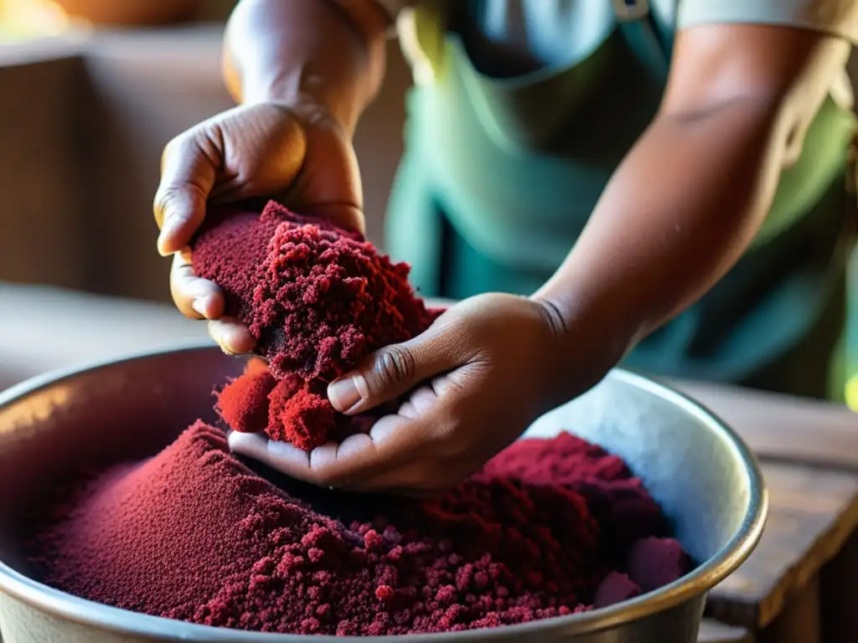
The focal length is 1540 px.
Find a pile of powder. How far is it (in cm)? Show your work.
Location: (354, 545)
Edge pixels: (35, 545), (679, 545)
Size in pixels = 679 - 35 = 644 px
Real size ≈ 34.0 cm
Depth = focal length × real size / size in pixels = 1540 × 34.0 / 644 = 81.3 cm
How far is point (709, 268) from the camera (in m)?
0.959
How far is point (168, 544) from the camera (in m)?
0.789
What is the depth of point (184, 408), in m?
0.968
